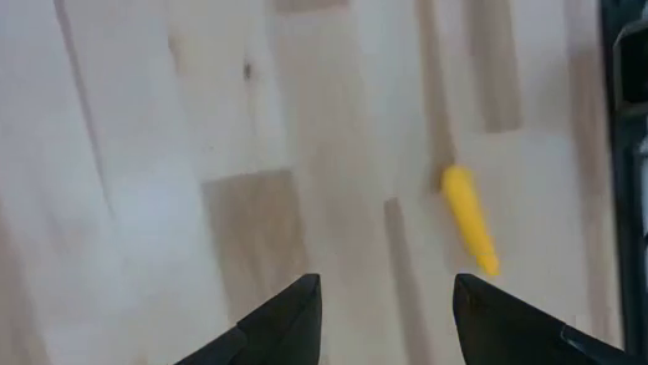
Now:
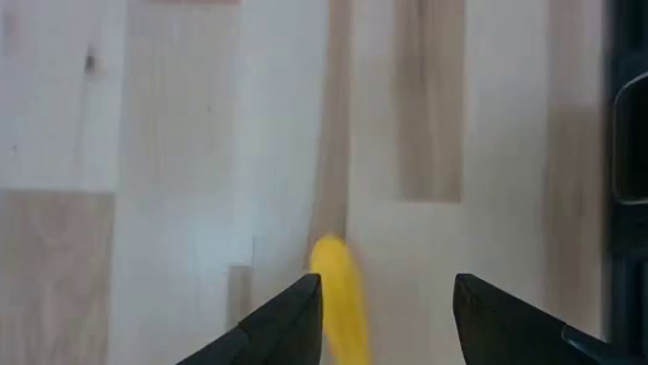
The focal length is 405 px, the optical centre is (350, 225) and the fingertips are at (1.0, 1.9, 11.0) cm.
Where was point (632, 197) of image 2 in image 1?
[627, 104]
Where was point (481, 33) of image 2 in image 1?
[520, 3]
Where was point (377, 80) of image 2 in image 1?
[456, 50]
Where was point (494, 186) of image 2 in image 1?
[541, 114]
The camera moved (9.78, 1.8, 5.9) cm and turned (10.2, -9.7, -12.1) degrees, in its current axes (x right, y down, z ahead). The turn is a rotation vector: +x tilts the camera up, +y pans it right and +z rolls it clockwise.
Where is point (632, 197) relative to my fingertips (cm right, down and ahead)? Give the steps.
In image 1: (627, 104)
Lens distortion: small
With the camera's turn undone = (627, 104) rotated by (-10.2, 9.7, 12.1) degrees = (747, 242)
Parallax in x = 747 - 632 = 115 px
Pixels from centre = 747 - 350 = 397 px
Depth = (focal length · move right - pixels from centre · move ahead) / parallax = (405 · 9.78 - 397 · 5.9) / 115 = (3960.9 - 2342.3) / 115 = 1618.6 / 115 = 14.1 cm
Right of the camera = (x - centre x) · depth / focal length = (632 - 350) · 14.1 / 405 = 9.8 cm
Down from the camera = (y - centre y) · depth / focal length = (197 - 225) · 14.1 / 405 = -1.0 cm
Offset = (right, down, depth) - fingertips = (9.8, -1.0, 14.1) - (1.0, 1.9, 11.0) = (8.8, -2.9, 3.1) cm
Is that point where the fingertips would close? no
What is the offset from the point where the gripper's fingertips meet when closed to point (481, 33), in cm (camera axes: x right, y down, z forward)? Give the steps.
In image 1: (520, 3)
Lens distortion: small
With the camera's turn undone = (520, 3) rotated by (-10.2, 9.7, 12.1) degrees = (629, 120)
Parallax in x = 629 - 481 = 148 px
Pixels from centre = 629 - 350 = 279 px
Depth = (focal length · move right - pixels from centre · move ahead) / parallax = (405 · 9.78 - 279 · 5.9) / 148 = (3960.9 - 1646.1) / 148 = 2314.8 / 148 = 15.6 cm
Right of the camera = (x - centre x) · depth / focal length = (481 - 350) · 15.6 / 405 = 5.0 cm
Down from the camera = (y - centre y) · depth / focal length = (33 - 225) · 15.6 / 405 = -7.4 cm
Offset = (right, down, depth) - fingertips = (5.0, -7.4, 15.6) - (1.0, 1.9, 11.0) = (4.0, -9.3, 4.6) cm
Is that point where the fingertips would close? no
